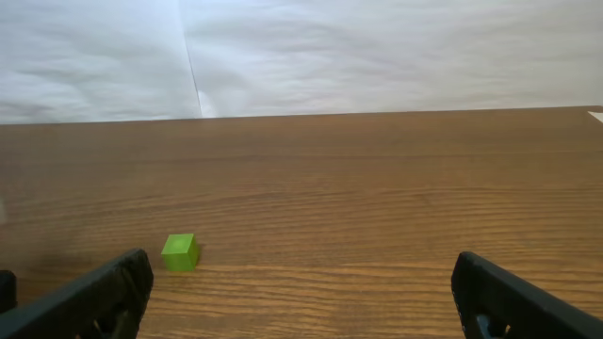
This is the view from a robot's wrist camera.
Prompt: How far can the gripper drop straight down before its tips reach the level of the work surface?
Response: The drop is 17.3cm.

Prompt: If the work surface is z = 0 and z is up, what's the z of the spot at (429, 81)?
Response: It's 6.1cm up.

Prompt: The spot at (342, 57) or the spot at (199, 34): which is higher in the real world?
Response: The spot at (199, 34) is higher.

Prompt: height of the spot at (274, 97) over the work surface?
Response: It's 3.8cm up.

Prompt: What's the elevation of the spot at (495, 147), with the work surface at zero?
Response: It's 0.0cm up.

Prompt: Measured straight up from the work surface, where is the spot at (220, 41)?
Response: It's 15.0cm up.

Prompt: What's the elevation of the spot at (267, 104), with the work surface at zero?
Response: Its height is 2.4cm.

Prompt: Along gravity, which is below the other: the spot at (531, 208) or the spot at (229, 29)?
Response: The spot at (531, 208) is lower.

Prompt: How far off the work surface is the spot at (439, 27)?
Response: It's 15.7cm up.

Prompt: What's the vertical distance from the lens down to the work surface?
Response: It's 25.3cm up.

